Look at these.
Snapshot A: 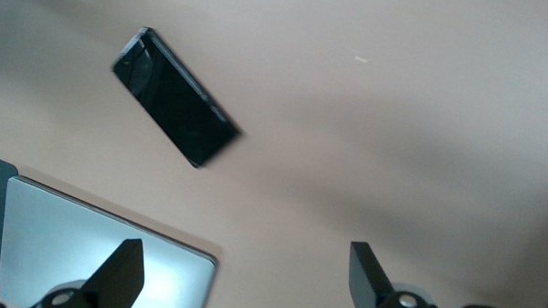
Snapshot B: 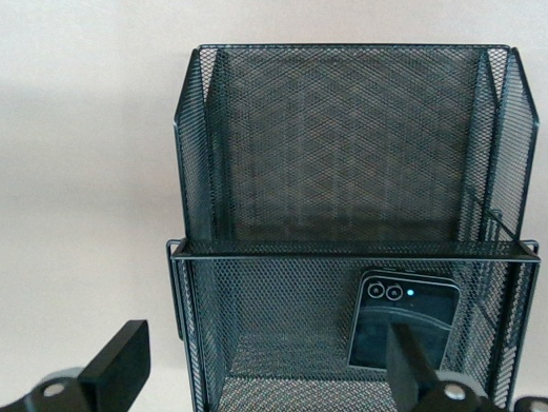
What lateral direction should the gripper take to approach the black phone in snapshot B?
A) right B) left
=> A)
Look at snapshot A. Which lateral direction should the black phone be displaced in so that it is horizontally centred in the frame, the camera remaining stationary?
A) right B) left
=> A)
